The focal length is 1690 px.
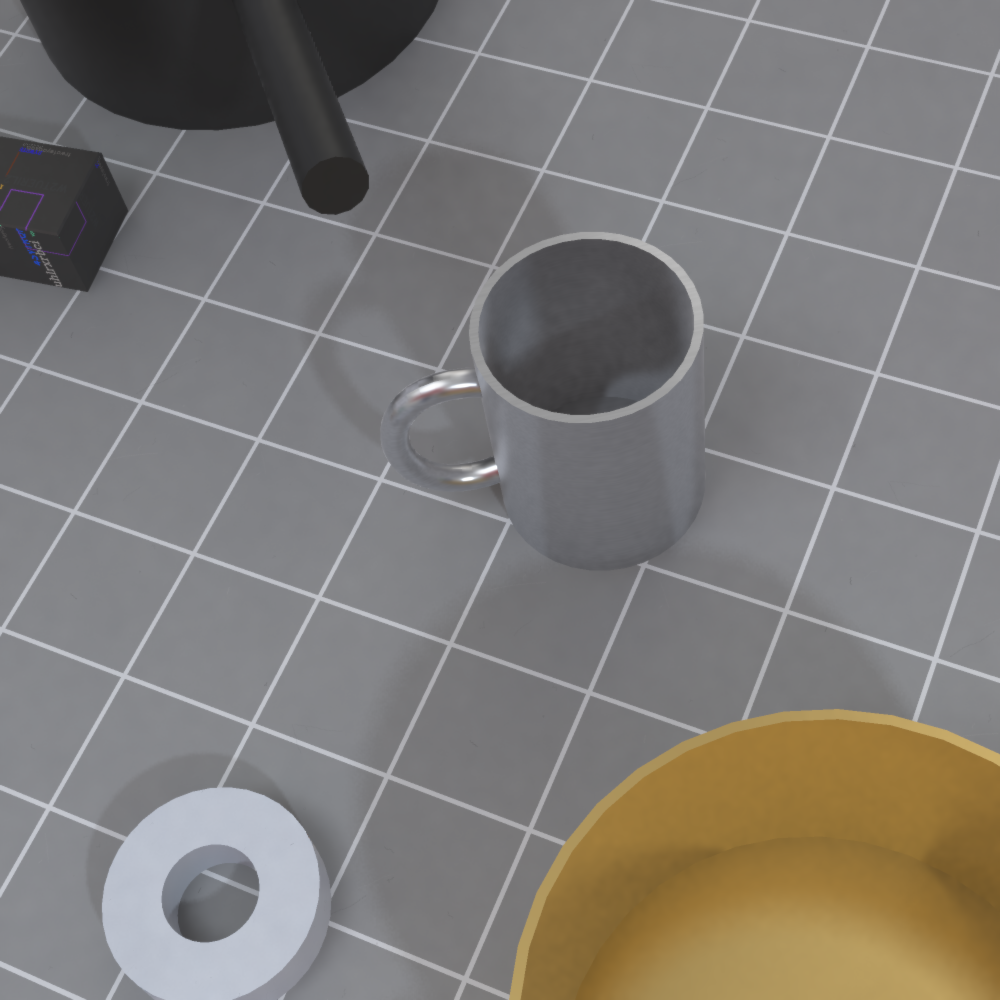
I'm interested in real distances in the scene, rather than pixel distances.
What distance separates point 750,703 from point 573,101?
0.933ft

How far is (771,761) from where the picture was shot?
1.611ft

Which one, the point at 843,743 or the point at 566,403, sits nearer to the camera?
the point at 843,743

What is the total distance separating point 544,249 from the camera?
0.558 m

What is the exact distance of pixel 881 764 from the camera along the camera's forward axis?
1.602ft

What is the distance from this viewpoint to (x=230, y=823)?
0.553 m

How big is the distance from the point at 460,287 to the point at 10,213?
0.181 metres

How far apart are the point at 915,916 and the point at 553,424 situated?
19.0 centimetres

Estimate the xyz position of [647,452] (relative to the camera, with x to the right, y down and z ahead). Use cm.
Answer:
(4.7, -1.5, 54.4)

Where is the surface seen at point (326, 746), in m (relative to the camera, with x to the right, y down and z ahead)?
(-0.060, 0.085, 0.583)

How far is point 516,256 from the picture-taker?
557 millimetres

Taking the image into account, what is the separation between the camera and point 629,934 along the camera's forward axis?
535mm

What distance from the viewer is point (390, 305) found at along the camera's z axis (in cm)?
67.6

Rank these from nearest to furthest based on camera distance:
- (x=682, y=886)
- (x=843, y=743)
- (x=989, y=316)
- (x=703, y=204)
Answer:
(x=843, y=743), (x=682, y=886), (x=989, y=316), (x=703, y=204)

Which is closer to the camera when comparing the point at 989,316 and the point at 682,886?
the point at 682,886

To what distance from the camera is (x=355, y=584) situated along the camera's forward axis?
614mm

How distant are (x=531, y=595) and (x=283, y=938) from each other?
0.149 metres

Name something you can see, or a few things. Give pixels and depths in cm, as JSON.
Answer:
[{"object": "mug", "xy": [579, 359], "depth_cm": 61.6}]
